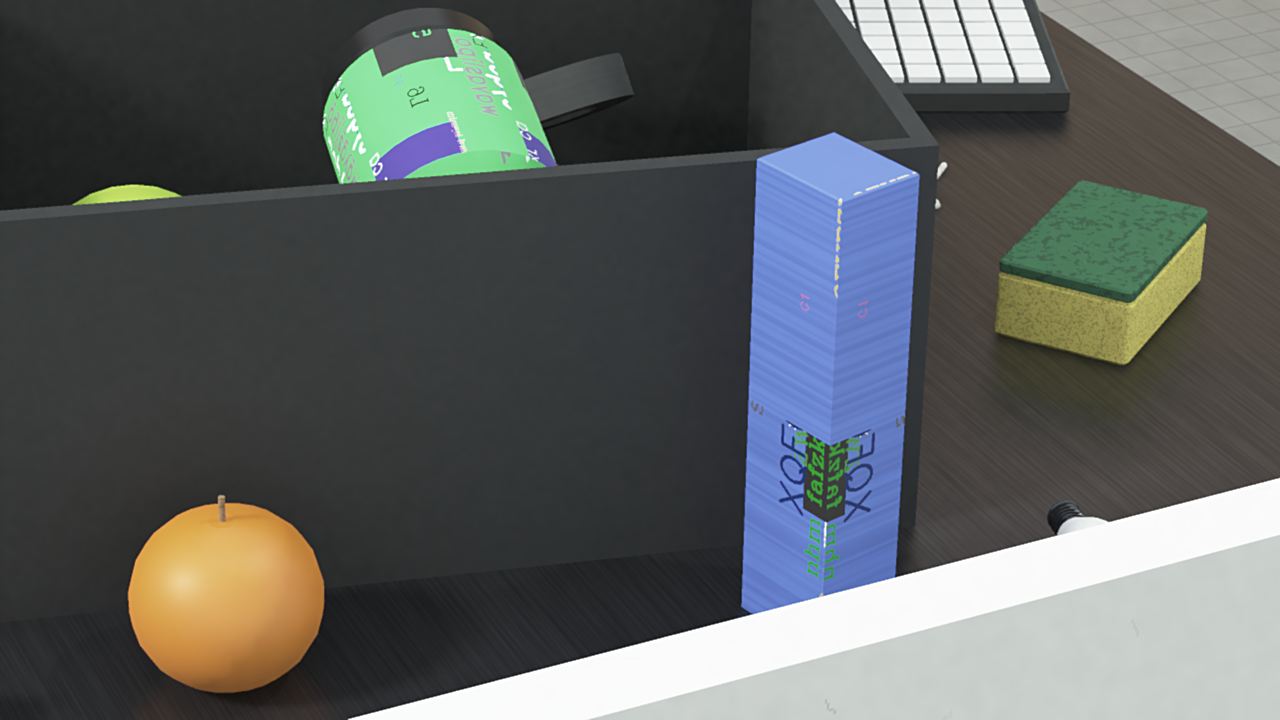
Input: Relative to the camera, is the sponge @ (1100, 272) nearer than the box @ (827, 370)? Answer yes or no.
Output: no
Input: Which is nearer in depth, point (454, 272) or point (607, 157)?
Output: point (454, 272)
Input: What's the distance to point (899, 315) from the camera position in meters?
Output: 1.2 m
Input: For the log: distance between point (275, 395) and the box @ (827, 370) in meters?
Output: 0.2 m
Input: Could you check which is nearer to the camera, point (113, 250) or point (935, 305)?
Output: point (113, 250)
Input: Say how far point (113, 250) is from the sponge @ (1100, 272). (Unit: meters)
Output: 0.5 m
